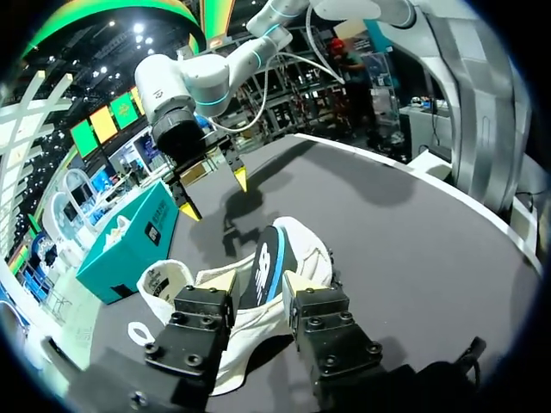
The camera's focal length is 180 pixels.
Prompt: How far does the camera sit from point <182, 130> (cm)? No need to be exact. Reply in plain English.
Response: The depth is 22 cm.

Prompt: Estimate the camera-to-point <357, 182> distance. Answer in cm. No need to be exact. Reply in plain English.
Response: Estimated at 37 cm.

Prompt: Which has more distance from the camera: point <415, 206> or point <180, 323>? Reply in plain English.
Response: My answer is point <415, 206>.

